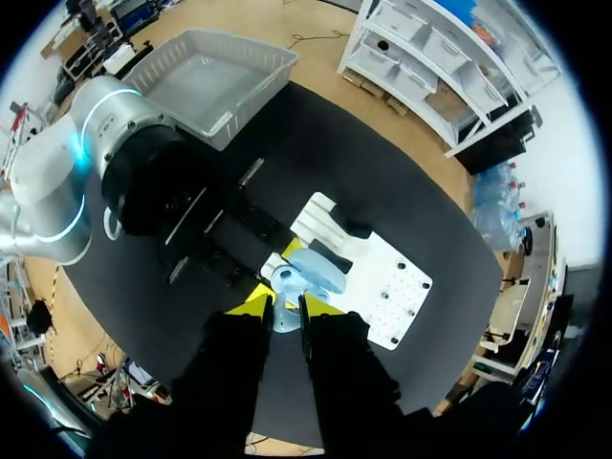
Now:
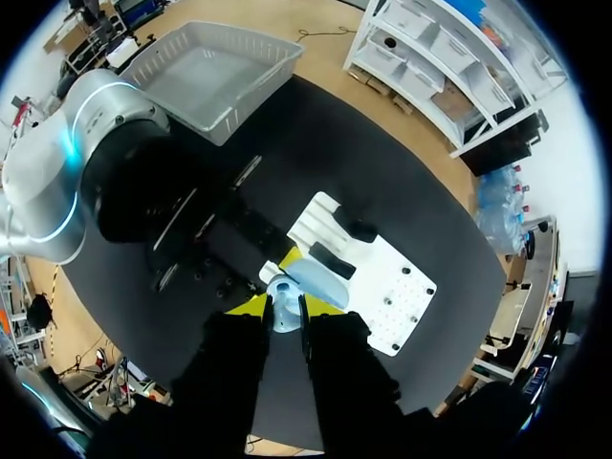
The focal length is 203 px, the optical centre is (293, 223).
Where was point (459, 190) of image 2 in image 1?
[454, 189]
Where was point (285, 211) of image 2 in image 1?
[286, 208]
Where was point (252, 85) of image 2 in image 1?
[252, 92]
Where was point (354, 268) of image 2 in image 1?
[351, 263]
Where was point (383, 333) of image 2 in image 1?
[382, 327]
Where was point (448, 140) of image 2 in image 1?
[442, 140]
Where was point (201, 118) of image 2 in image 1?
[202, 124]
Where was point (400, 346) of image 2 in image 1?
[398, 340]
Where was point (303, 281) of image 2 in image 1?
[305, 269]
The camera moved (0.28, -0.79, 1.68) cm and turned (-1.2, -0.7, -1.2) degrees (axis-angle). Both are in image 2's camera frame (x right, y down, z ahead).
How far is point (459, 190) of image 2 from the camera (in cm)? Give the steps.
Match in image 1: (454, 189)
Lens distortion: too large to triangulate
Depth ≈ 121.9 cm
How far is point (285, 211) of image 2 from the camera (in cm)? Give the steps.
Match in image 1: (286, 208)
Lens distortion: small
Without the rotation = (286, 208) rotated by (1.2, 0.7, 1.2) degrees = (289, 204)
Shift in y = 204 − 211 = -7 px, too small to triangulate
Depth ≈ 29.7 cm
